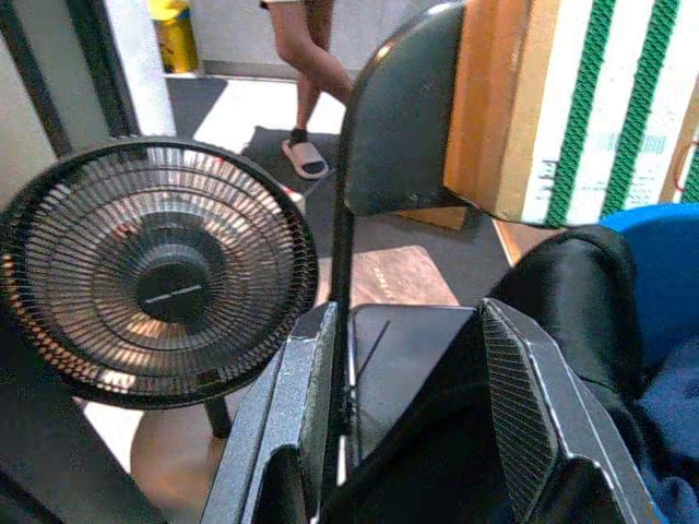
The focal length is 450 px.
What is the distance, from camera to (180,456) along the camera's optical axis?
29.80 inches

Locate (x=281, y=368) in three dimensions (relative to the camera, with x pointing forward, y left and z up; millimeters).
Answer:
(81, 14, -21)

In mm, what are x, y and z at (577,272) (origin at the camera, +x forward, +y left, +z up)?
(211, -105, -7)

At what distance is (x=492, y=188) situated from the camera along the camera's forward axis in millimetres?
313

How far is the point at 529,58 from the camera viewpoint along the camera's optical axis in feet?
0.91

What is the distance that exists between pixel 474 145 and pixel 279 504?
1.040ft

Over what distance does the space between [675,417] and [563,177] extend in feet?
0.53

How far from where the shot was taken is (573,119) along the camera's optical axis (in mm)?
292

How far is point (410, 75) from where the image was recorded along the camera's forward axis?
1.219 feet

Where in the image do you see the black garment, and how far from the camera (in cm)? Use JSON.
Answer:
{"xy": [568, 296], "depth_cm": 19.9}

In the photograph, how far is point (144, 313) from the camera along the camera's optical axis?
0.48m

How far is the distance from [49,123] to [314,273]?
584mm

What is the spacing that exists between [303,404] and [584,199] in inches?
11.82

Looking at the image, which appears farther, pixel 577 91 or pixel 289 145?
pixel 289 145

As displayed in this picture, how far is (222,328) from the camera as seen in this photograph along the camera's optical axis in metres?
0.53

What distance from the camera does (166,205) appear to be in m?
0.45

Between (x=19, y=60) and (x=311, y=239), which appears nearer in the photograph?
(x=311, y=239)

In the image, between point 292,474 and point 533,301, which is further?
point 533,301
